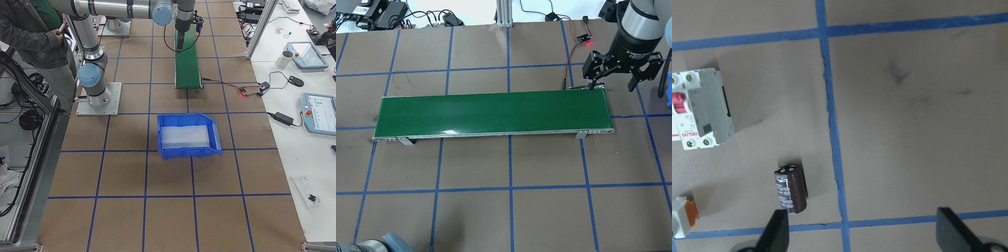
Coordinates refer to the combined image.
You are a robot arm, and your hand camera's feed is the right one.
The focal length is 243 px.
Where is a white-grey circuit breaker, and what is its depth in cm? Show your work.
Position in the image: (701, 110)
Edges: (695, 70), (704, 148)
Apparent size = √((704 − 695)² + (148 − 70)²) = 79 px
Physical size ≈ 7.7 cm
Depth = focal length × physical size ÷ apparent size = 243 × 7.7 ÷ 79 = 23.7 cm
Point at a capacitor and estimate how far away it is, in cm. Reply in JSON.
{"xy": [791, 188], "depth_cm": 27.4}
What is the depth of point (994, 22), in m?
0.25
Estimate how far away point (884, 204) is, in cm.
30.8
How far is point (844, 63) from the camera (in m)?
0.27
